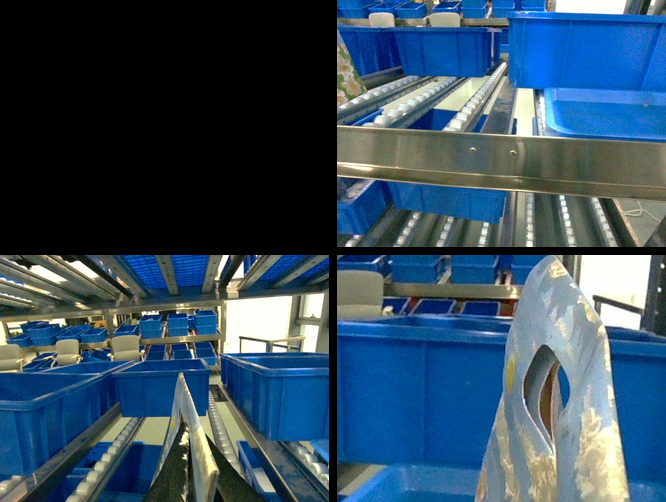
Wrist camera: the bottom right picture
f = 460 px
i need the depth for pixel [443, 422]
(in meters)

0.537 meters

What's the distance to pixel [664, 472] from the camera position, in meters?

0.527 meters

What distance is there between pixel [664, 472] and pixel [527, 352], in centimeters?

44.5 centimeters

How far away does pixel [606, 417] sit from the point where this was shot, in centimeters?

7.3 centimeters

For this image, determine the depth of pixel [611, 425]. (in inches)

2.8 inches

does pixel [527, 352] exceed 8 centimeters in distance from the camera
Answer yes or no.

Yes

